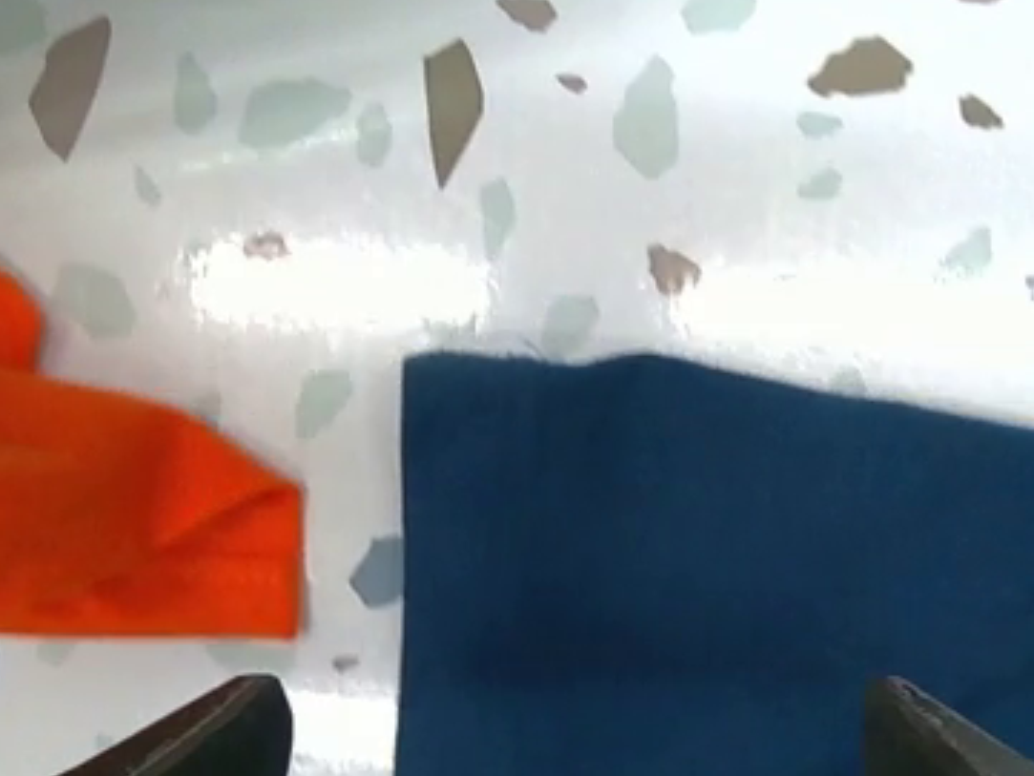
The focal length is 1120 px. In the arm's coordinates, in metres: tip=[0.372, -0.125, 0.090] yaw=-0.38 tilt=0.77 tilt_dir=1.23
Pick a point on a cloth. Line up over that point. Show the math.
Cloth: at (665, 565)
Where the gripper would land: (599, 612)
Error right in the image ≈ 0.013 m
Error up in the image ≈ 0.010 m
Image right, in the arm's axes = (cos(yaw), sin(yaw)) = (cos(-0.38), sin(-0.38)) = (0.929, -0.371)
Image up, in the arm's axes = (-sin(yaw), cos(yaw)) = (0.371, 0.929)
Move = error right × image right + error up × image up = 0.013 × (0.929, -0.371) + 0.010 × (0.371, 0.929) = (0.016, 0.004) m
Target = tip + move = (0.372, -0.125) + (0.016, 0.004) = (0.388, -0.121) m
Length of the move = √(0.016² + 0.004²) = 0.016 m
Lined up already (within 0.02 m)? 0.016 < 0.02, so yes
